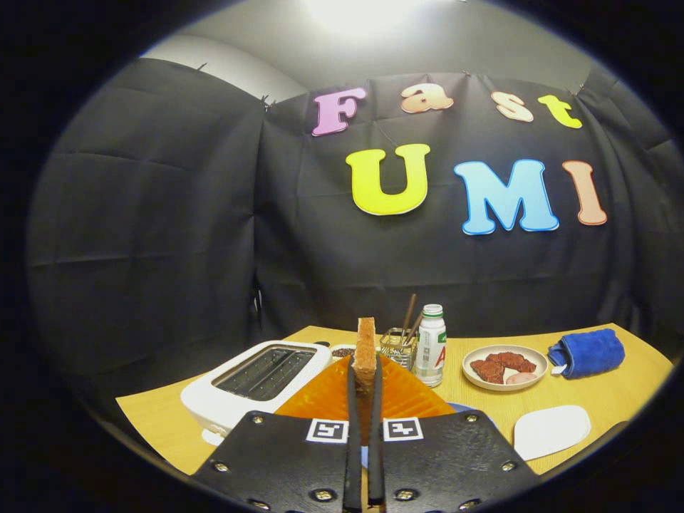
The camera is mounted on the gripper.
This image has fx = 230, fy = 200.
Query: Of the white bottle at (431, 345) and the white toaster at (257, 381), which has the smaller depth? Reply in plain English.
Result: Of the white bottle at (431, 345) and the white toaster at (257, 381), nearest the camera position is the white toaster.
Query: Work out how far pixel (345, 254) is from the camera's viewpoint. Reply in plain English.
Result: Pixel (345, 254) lies at roughly 837 mm from the camera.
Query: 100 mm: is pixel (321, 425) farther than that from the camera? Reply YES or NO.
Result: NO
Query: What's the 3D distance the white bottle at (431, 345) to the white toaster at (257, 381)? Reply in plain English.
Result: Going straight from the white bottle at (431, 345) to the white toaster at (257, 381) covers 314 mm.
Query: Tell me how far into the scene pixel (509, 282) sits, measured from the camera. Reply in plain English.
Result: The distance between the camera and pixel (509, 282) comes out to 621 mm.
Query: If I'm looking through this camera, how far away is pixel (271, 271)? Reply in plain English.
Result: Pixel (271, 271) sits 970 mm from the camera.
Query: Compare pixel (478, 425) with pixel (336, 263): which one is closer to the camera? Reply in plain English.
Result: Looking at pixel (478, 425) and pixel (336, 263), the camera sits closer to pixel (478, 425).
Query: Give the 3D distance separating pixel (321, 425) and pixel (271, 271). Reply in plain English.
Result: In the real scene, pixel (321, 425) and pixel (271, 271) are separated by 956 mm, point to point.
